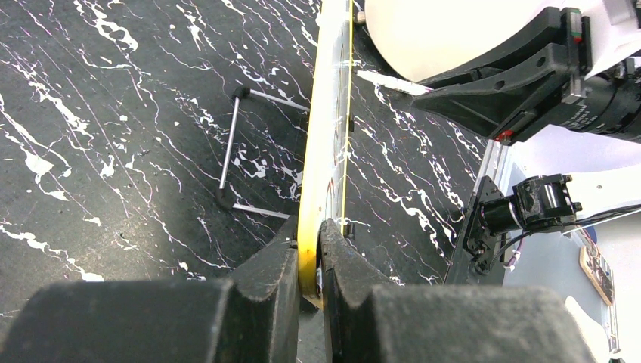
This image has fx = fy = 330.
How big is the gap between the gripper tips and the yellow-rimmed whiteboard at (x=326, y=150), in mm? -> 41 millimetres
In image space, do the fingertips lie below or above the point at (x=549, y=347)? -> above
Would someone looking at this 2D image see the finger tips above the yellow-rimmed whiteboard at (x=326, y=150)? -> no
